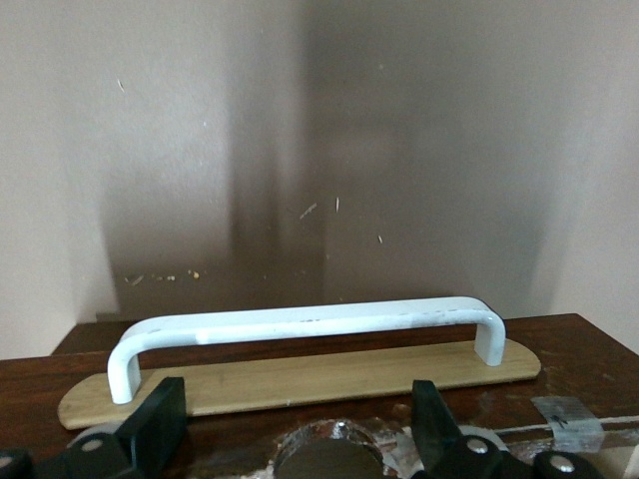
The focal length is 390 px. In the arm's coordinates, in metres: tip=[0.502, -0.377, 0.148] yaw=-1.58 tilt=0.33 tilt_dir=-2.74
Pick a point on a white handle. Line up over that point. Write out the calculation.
White handle: pixel (300, 322)
Spot straight below the gripper: (282, 249)
Error right in the picture ≈ 0.003 m
Error up in the picture ≈ 0.028 m (as if seen from straight overhead; perspective puts the point's pixel below the landing spot)
Picture right, in the arm's axes = (cos(yaw), sin(yaw)) = (cos(-1.58), sin(-1.58)) = (-0.009, -1.000)
Picture up, in the arm's axes = (-sin(yaw), cos(yaw)) = (1.000, -0.009)
Move = error right × picture right + error up × picture up = 0.003 × (-0.009, -1.000) + 0.028 × (1.000, -0.009) = (0.028, -0.003) m
Target = tip + move = (0.502, -0.377) + (0.028, -0.003) = (0.530, -0.380) m
Length of the move = √(0.028² + (-0.003)²) = 0.028 m
Lined up to begin with (within 0.02 m)? 0.028 ≥ 0.02, so no
